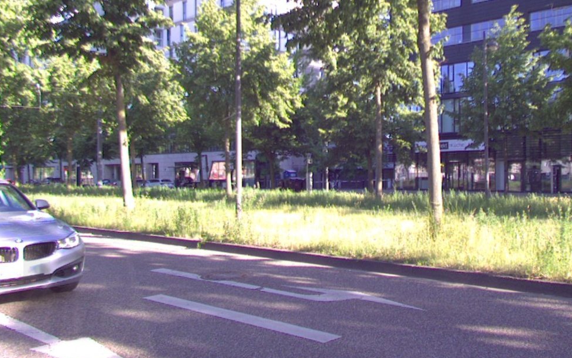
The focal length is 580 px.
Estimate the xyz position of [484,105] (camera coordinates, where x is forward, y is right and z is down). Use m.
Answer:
(31.47, 11.08, -3.99)

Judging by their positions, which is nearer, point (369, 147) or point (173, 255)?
point (173, 255)

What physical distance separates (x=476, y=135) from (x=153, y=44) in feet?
67.7

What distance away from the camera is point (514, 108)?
103 ft

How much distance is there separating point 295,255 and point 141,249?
12.6 ft

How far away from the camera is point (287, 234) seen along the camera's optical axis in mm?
11256

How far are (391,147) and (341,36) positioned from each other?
89.7 feet

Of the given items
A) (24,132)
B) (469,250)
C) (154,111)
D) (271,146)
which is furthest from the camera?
(24,132)

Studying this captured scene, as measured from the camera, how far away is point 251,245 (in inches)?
432

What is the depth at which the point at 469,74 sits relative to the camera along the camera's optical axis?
32.1 meters

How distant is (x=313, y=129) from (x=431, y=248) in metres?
31.8

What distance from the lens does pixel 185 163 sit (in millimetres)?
79548

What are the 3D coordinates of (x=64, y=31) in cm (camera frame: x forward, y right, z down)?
(1643, -593, -387)

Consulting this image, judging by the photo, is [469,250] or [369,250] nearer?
[469,250]

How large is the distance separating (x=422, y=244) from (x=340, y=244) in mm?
1389

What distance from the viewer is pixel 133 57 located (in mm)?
16119

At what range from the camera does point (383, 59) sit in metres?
23.0

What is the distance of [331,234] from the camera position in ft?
33.3

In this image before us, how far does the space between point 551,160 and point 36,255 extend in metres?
48.4

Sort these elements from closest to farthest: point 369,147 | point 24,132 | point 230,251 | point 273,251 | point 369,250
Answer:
point 369,250 → point 273,251 → point 230,251 → point 369,147 → point 24,132

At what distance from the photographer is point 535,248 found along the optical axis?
8033 millimetres

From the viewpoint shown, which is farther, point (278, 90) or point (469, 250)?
point (278, 90)

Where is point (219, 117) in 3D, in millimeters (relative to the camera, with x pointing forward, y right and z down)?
(31324, -3400, -3175)
